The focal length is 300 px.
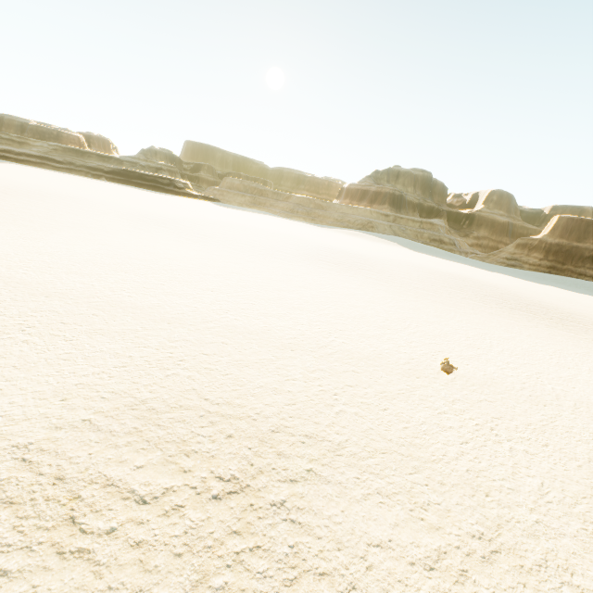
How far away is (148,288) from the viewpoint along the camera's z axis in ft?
36.4

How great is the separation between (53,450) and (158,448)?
4.55 feet

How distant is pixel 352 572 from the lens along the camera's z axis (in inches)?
138

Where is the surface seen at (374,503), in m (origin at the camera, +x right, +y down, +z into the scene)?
(1.17, 3.09, 4.43)

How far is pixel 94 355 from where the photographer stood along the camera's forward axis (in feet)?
21.4

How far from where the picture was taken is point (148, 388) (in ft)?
19.2

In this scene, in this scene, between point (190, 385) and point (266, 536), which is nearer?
point (266, 536)

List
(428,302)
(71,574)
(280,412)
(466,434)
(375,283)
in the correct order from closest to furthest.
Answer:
(71,574)
(280,412)
(466,434)
(428,302)
(375,283)

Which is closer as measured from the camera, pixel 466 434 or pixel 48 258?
pixel 466 434

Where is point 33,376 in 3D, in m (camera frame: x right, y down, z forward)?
(-4.89, 1.49, 5.52)

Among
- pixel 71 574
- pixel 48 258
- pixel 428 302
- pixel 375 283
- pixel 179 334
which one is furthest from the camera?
pixel 375 283

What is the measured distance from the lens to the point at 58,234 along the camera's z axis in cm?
1617

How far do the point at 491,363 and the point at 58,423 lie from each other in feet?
40.9

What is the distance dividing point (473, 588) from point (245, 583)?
2760 millimetres

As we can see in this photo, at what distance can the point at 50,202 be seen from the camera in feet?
88.8

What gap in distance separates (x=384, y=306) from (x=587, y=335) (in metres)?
14.2

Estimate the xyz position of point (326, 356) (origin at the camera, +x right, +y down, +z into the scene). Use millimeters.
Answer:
(885, 1757, 8719)

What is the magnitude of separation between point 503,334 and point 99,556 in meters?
17.2

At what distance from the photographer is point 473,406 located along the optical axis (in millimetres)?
7688

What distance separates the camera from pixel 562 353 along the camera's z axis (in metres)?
13.9

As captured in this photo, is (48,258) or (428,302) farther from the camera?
(428,302)

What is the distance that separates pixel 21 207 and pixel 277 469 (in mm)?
28028

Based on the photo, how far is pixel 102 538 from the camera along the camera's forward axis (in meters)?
3.32
